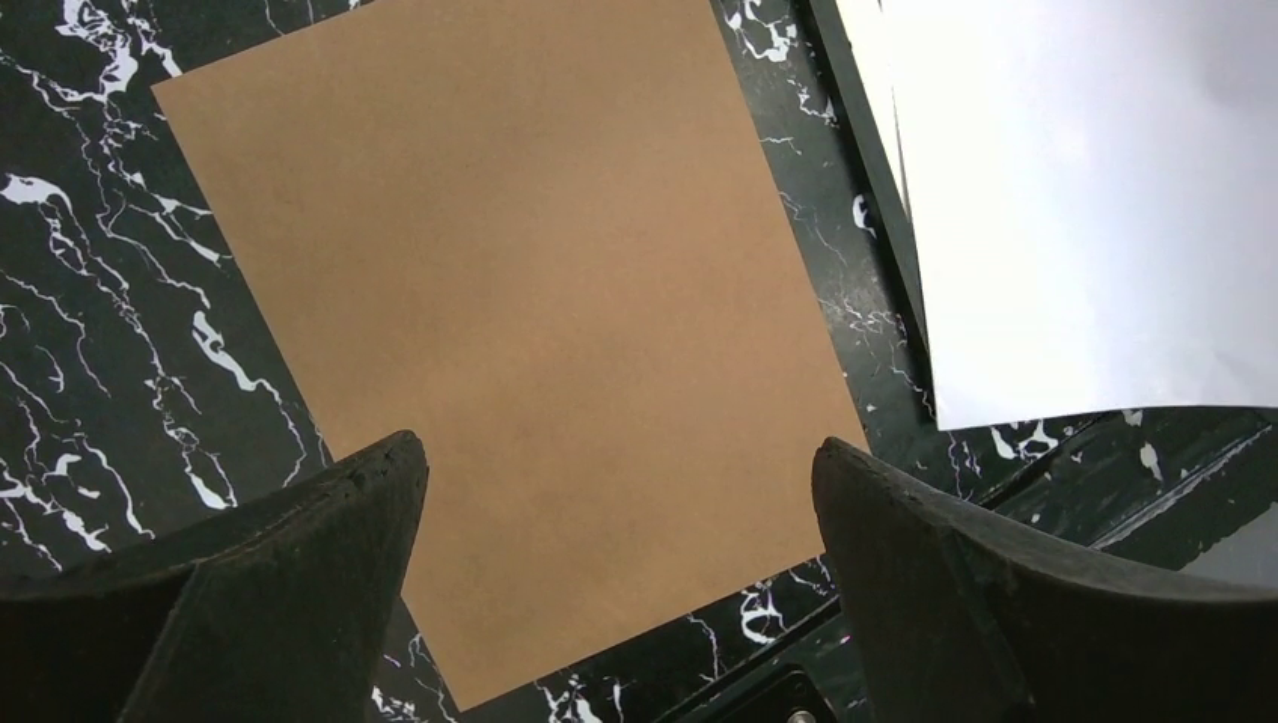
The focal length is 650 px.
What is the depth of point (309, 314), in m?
0.369
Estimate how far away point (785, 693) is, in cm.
43.6
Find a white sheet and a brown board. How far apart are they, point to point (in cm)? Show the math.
White sheet: at (1088, 106), depth ≈ 40.5 cm
Brown board: at (486, 181), depth ≈ 37.1 cm
Offset across the image ≈ 37.6 cm
Depth offset = 40.5 - 37.1 = 3.4 cm
Total distance = √(offset across the image² + depth offset²) = √(37.6² + 3.4²) = 37.8 cm
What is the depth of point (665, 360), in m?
0.395
